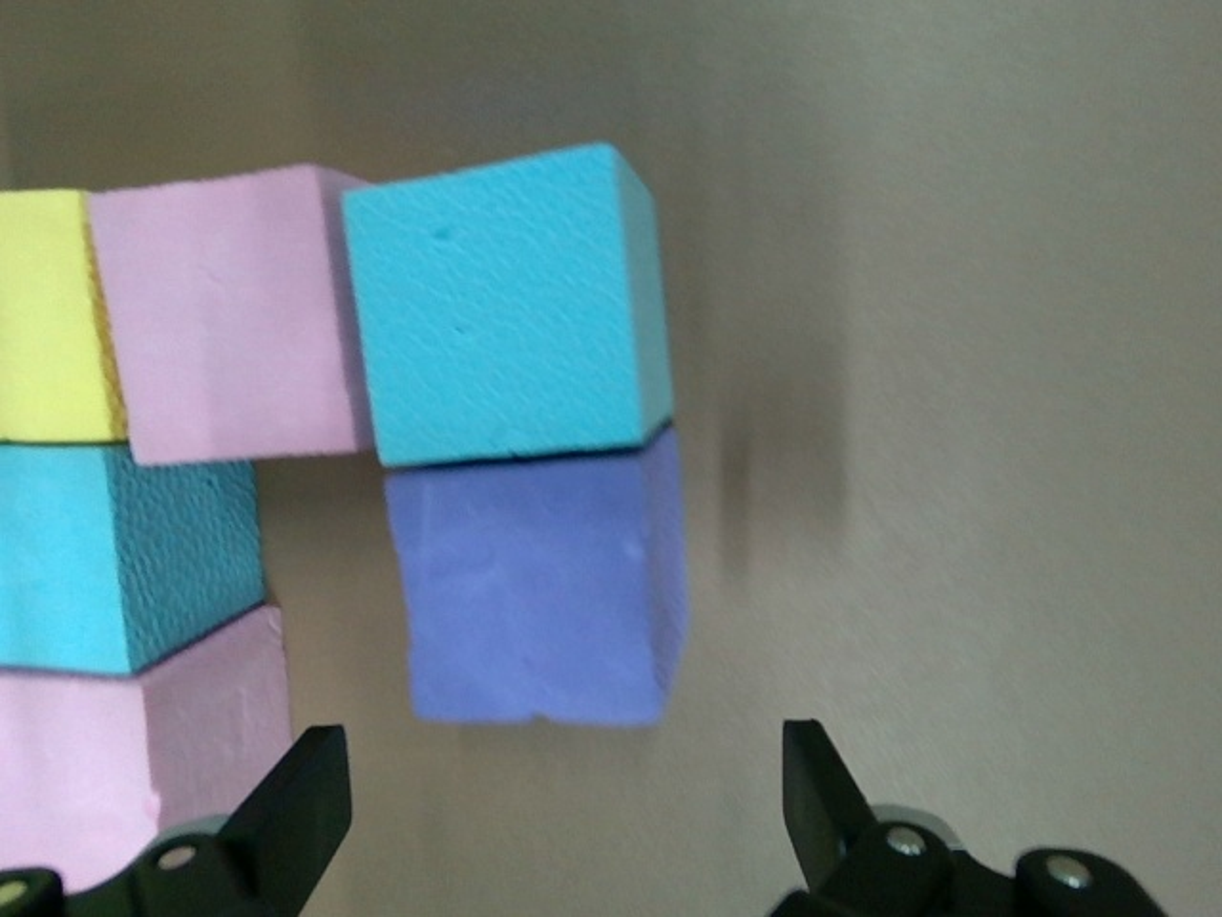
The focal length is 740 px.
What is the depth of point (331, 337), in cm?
16.0
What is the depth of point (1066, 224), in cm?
18.3
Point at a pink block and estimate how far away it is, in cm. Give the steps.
Pixel: (226, 285)
Edge pixels: (225, 179), (241, 457)
Span in the image = √((241 - 225)² + (457 - 179)²) = 278 px
Real span ≈ 6.1 cm
Depth = focal length × real span / span in the image = 740 × 6.1 / 278 = 16.2 cm
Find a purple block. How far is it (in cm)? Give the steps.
Pixel: (545, 572)
Edge pixels: (531, 461), (564, 721)
Span in the image = √((564 - 531)² + (721 - 461)²) = 262 px
Real span ≈ 5.9 cm
Depth = focal length × real span / span in the image = 740 × 5.9 / 262 = 16.7 cm
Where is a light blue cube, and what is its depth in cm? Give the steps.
Pixel: (510, 306)
Edge pixels: (493, 164), (531, 456)
Span in the image = √((531 - 493)² + (456 - 164)²) = 294 px
Real span ≈ 5.9 cm
Depth = focal length × real span / span in the image = 740 × 5.9 / 294 = 14.9 cm
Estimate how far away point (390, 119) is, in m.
0.211
